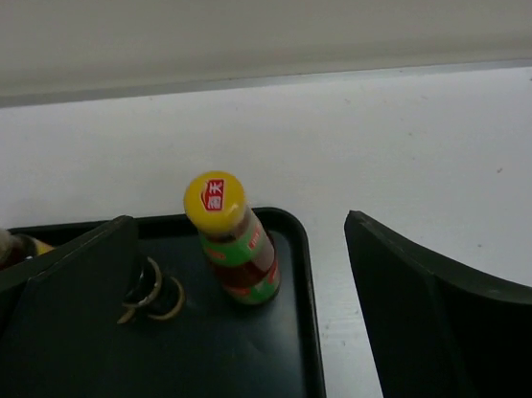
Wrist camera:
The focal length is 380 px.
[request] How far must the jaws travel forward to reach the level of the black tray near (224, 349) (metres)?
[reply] 0.015
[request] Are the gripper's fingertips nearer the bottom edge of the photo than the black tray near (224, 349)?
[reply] no
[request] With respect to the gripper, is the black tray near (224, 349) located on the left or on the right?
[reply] left
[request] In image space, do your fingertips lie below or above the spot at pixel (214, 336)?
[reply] above
